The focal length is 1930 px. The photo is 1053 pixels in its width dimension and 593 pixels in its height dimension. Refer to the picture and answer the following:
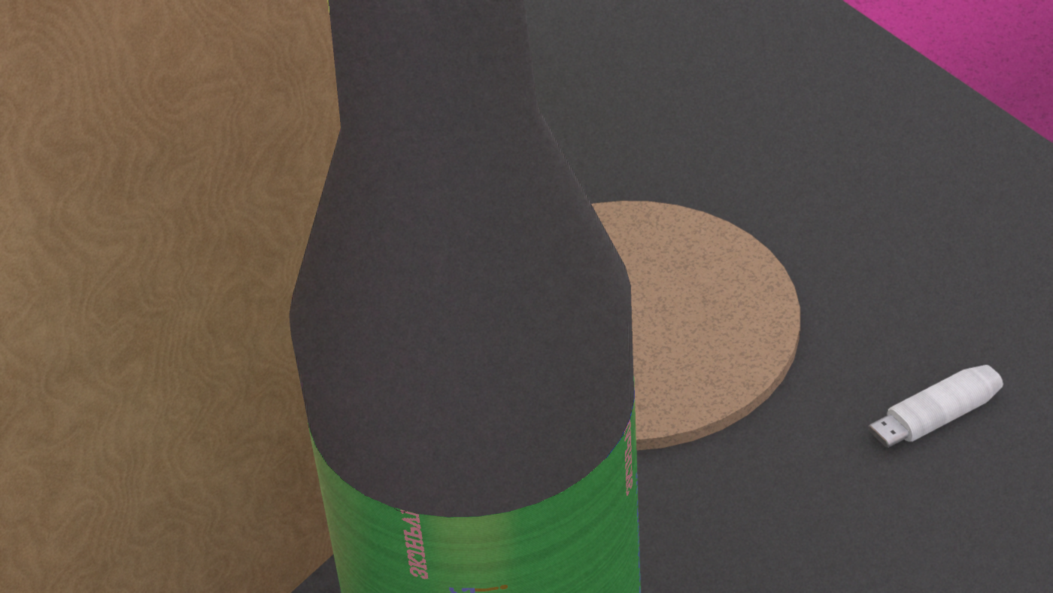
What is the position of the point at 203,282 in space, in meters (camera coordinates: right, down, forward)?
(-0.066, -0.003, 0.395)

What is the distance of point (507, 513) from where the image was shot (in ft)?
1.088

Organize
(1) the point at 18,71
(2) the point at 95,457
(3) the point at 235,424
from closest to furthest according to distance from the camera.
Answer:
(1) the point at 18,71 → (2) the point at 95,457 → (3) the point at 235,424

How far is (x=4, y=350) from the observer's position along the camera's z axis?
35.7cm

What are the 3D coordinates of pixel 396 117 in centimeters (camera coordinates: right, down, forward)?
(-2.0, -2.7, 29.2)

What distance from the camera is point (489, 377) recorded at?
1.026 feet

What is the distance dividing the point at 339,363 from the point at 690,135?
288mm

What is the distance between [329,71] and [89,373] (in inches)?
3.10

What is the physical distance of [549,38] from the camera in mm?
631

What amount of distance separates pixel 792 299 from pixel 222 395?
179 millimetres

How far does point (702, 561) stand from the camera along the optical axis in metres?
0.468

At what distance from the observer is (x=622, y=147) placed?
1.925 feet

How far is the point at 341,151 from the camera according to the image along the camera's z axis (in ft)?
1.016

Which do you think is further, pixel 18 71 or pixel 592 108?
pixel 592 108

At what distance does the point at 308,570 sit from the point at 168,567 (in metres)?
0.052

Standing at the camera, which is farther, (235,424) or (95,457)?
(235,424)

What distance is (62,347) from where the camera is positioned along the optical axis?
369 millimetres

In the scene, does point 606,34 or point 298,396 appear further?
point 606,34

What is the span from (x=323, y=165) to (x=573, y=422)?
11.0 cm

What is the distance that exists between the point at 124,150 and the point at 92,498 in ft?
0.255

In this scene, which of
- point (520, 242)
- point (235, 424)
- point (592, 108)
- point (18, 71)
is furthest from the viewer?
point (592, 108)

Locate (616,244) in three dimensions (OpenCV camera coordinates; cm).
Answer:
(2.6, -1.5, 54.8)

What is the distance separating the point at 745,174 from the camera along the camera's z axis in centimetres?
57.4
